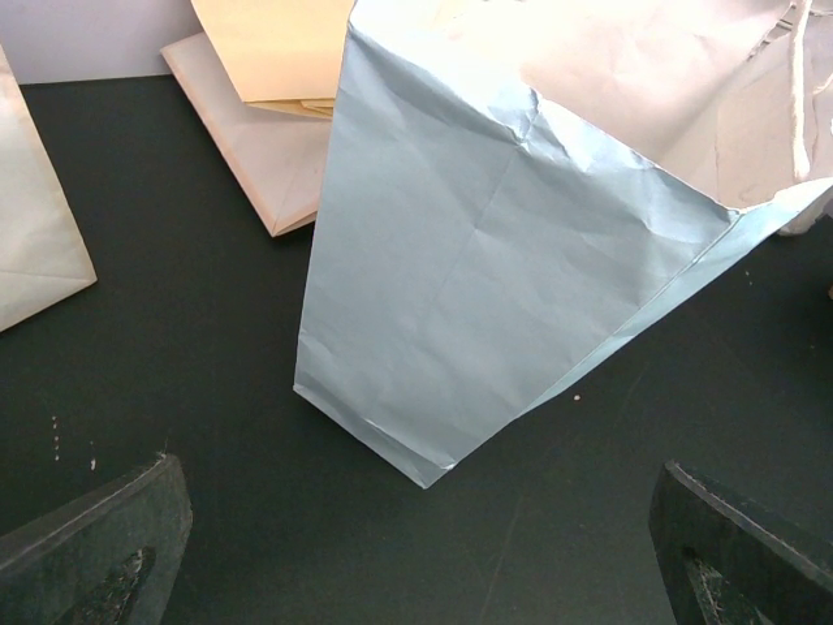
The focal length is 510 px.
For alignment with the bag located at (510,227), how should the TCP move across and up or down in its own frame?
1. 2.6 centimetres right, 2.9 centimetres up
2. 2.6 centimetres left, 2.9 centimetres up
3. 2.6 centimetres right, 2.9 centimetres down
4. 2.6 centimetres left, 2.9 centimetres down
1
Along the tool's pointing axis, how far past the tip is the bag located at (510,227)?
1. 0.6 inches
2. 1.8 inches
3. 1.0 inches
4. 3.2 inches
4
